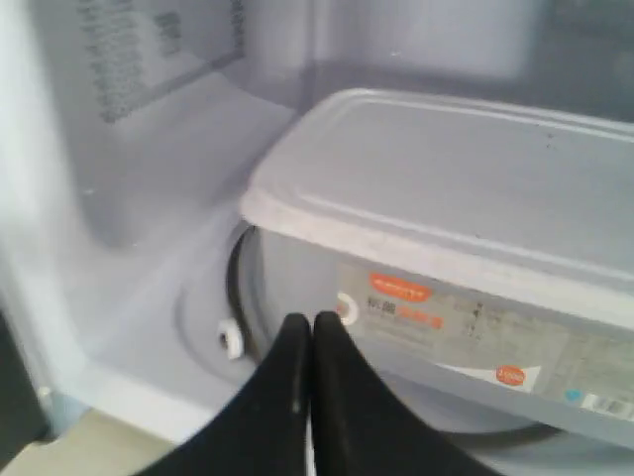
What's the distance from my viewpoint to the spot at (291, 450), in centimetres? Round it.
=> About 6 cm.
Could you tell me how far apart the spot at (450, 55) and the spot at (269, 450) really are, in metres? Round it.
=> I'd say 0.35 m.
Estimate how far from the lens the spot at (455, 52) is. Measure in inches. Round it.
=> Looks like 14 in.
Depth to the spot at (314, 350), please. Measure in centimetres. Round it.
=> Roughly 10 cm.
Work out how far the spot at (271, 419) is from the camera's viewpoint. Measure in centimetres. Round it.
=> Depth: 7 cm.
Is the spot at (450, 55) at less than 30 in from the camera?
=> yes
